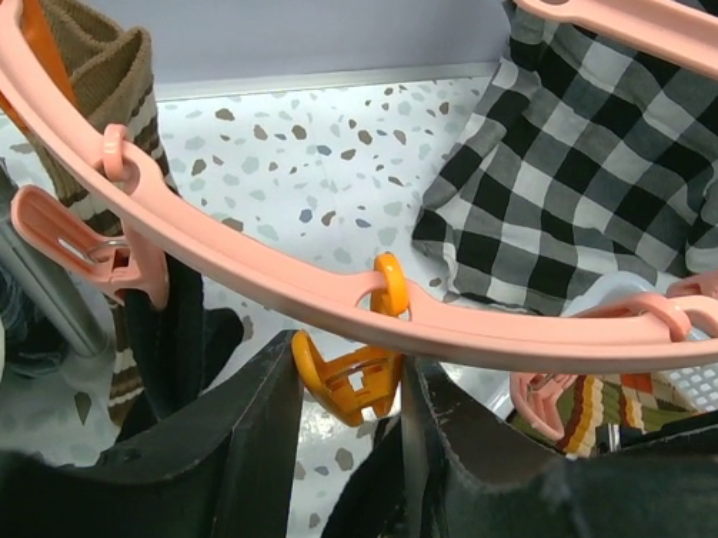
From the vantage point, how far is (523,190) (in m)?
0.606

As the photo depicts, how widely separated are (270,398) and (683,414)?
500 millimetres

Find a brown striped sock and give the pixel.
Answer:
(94, 63)

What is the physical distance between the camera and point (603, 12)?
13.3cm

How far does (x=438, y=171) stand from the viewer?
23.65 inches

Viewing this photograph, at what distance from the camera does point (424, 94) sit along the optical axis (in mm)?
640

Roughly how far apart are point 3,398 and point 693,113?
0.616 meters

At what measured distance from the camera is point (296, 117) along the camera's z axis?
589mm

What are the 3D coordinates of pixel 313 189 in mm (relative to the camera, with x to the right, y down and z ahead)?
(-45, -80, 559)

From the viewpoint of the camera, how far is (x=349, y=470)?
464 mm

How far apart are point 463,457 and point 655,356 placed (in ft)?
0.170

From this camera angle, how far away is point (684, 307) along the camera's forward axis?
0.109 metres

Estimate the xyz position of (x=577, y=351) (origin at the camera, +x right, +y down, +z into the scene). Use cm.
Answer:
(4.0, 1.5, 10.1)

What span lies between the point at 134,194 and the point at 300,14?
1.647 ft

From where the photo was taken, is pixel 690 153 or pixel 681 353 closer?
pixel 681 353

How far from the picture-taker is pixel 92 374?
0.439 metres

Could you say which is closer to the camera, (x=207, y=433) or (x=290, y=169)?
(x=207, y=433)

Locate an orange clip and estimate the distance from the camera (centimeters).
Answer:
(344, 394), 14.2 centimeters

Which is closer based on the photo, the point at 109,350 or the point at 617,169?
the point at 109,350
